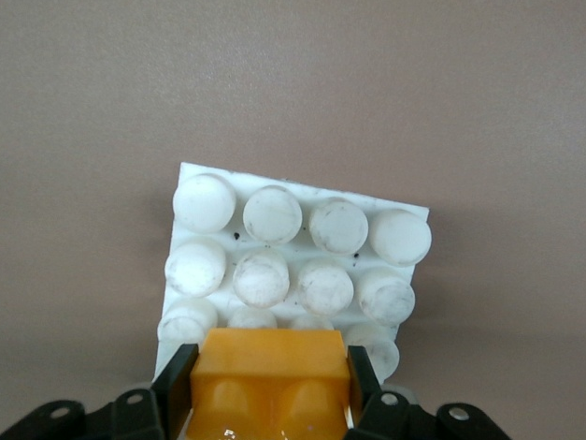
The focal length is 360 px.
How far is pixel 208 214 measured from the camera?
0.164 m

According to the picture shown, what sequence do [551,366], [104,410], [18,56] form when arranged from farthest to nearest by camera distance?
[551,366] → [18,56] → [104,410]

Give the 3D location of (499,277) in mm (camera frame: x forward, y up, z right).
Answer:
(203, -33, 118)

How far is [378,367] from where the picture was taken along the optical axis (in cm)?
18.1

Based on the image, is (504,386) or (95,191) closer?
(95,191)

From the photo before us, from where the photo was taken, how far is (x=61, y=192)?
7.16 inches

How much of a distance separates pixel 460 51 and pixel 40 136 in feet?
0.685

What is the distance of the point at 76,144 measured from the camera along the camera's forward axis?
177mm

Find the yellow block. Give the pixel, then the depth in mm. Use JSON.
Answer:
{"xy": [271, 380], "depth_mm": 135}

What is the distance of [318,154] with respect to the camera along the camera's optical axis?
0.604 ft

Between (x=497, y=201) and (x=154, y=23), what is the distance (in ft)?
0.636

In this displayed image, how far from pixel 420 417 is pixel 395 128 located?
0.428 feet

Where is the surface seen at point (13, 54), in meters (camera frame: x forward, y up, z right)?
(0.167, 0.076, -0.128)

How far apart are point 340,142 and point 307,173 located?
2.3 cm

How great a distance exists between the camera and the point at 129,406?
0.107 m

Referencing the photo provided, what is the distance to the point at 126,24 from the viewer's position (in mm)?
167

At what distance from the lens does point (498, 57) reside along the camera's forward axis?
178 mm

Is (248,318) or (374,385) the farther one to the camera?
(248,318)
